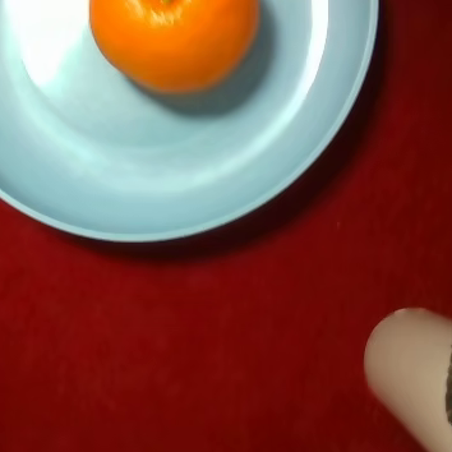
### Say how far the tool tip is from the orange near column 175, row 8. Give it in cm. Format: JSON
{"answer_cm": 22.1}

